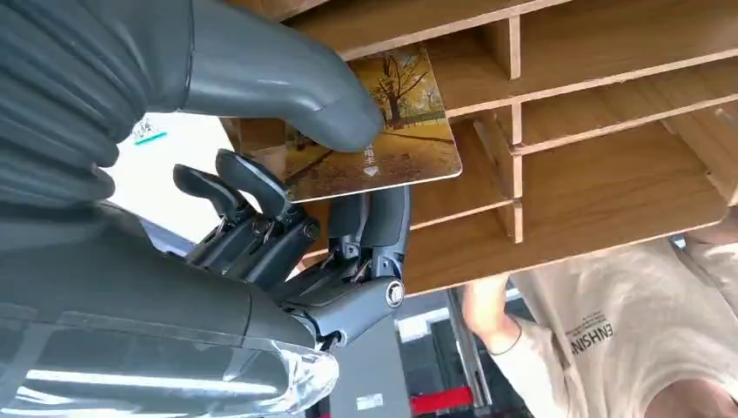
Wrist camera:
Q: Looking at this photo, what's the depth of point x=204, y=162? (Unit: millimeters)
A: Its depth is about 259 mm.
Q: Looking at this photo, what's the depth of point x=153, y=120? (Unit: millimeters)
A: Its depth is about 218 mm.
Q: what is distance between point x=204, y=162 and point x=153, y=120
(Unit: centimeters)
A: 4.7 cm
